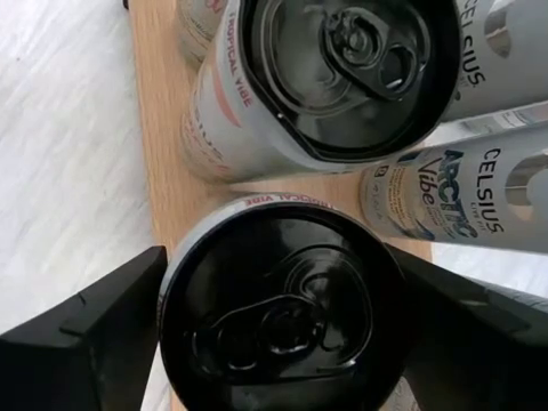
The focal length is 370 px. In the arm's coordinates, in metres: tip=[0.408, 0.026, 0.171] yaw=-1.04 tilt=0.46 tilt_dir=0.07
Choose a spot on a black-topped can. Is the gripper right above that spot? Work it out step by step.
Black-topped can: pixel (285, 307)
Spot straight below the gripper: (268, 267)
Offset right in the picture ≈ -0.004 m
Offset up in the picture ≈ -0.006 m
Picture right, in the arm's axes = (cos(yaw), sin(yaw)) = (cos(-1.04), sin(-1.04)) = (0.506, -0.862)
Picture up, in the arm's axes = (-sin(yaw), cos(yaw)) = (0.862, 0.506)
Move = offset right * picture right + offset up * picture up = -0.004 * (0.506, -0.862) + (-0.006) * (0.862, 0.506) = (-0.007, 0.000) m
Goal = tip + move = (0.408, 0.026) + (-0.007, 0.000) = (0.401, 0.026) m
Distance to move = sqrt((-0.007)^2 + 0.000^2) = 0.007 m
Lined up (within 0.02 m)? 0.007 < 0.02, so yes
